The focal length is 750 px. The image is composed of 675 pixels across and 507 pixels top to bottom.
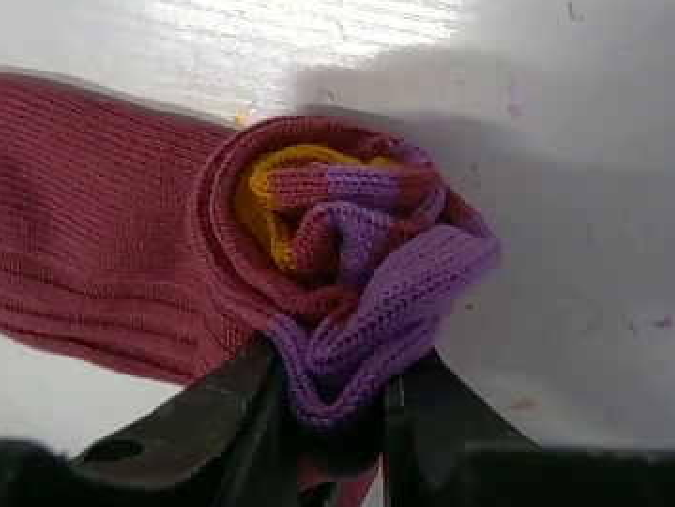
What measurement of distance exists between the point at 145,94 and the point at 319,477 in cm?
9.1

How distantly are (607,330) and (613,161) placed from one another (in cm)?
4.1

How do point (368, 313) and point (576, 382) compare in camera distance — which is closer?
point (368, 313)

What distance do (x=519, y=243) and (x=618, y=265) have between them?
0.020 metres

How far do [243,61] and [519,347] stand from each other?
0.286ft

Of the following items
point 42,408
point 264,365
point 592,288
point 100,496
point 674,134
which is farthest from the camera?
point 42,408

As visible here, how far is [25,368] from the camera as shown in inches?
9.83

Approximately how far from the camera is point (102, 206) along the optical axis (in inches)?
6.84

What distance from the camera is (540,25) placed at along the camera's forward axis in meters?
0.125

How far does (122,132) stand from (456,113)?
7.4 centimetres

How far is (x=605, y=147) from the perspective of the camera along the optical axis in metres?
0.134

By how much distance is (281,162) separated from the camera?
0.136 metres

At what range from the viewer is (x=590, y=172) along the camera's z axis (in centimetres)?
13.8

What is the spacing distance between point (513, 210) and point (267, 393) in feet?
0.246

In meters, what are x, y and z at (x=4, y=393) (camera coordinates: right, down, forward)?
(-0.114, 0.048, 0.264)

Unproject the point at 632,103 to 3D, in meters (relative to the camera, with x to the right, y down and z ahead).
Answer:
(0.051, -0.026, 0.127)

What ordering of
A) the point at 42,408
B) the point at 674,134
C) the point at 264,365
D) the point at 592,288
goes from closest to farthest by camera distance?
the point at 264,365
the point at 674,134
the point at 592,288
the point at 42,408

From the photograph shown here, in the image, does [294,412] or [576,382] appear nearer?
[294,412]

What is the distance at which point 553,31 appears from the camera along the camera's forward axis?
125mm

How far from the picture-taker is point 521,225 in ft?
0.492

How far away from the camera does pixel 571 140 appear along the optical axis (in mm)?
135

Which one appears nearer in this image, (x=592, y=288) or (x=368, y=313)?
(x=368, y=313)

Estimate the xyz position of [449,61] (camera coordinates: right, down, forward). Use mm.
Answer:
(20, -35, 135)
